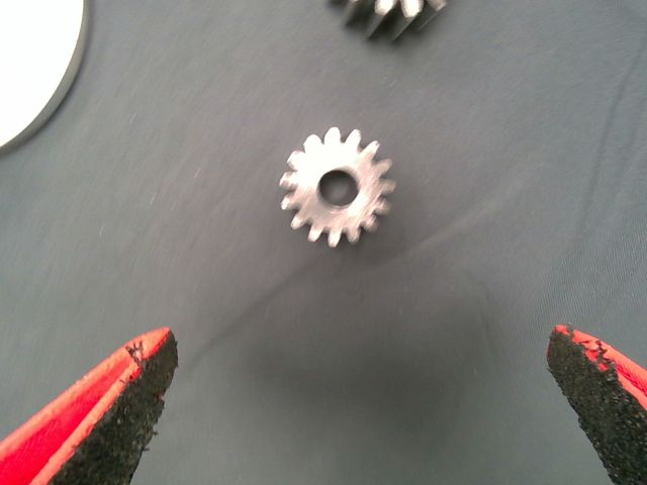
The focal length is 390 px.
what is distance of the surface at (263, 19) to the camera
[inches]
5.6 in
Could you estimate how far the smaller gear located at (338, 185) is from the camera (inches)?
6.1 in
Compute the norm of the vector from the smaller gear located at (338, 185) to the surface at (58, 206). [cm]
11.1 cm
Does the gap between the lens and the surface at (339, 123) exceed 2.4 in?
yes
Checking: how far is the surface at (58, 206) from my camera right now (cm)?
15.3 cm
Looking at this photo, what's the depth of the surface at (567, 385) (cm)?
8.9 cm
